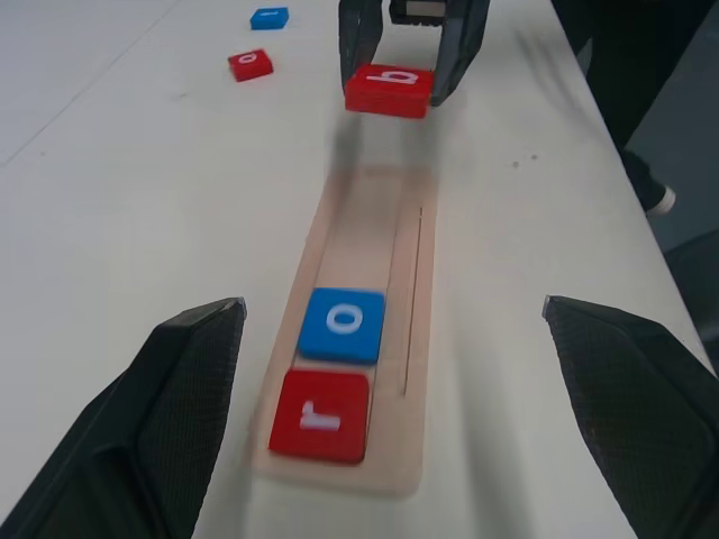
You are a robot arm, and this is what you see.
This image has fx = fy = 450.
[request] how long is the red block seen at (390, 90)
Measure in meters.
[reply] My estimate is 0.034m.
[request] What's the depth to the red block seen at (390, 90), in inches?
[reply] Estimated at 7.0in.
